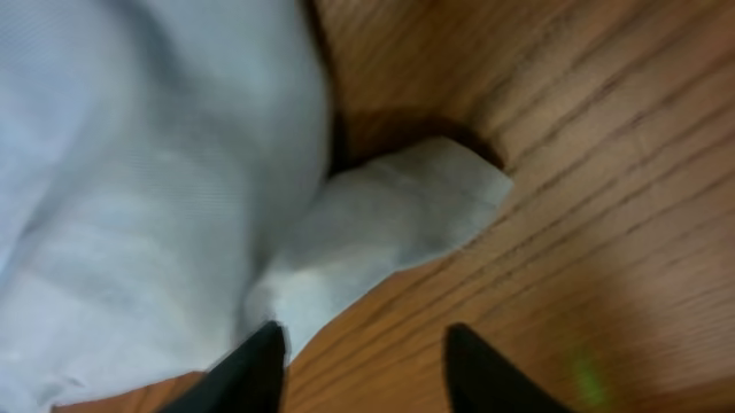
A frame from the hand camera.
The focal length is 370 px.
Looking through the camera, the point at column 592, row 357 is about 15 cm away.
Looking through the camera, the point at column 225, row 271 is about 14 cm away.
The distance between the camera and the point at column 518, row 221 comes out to 11 cm.
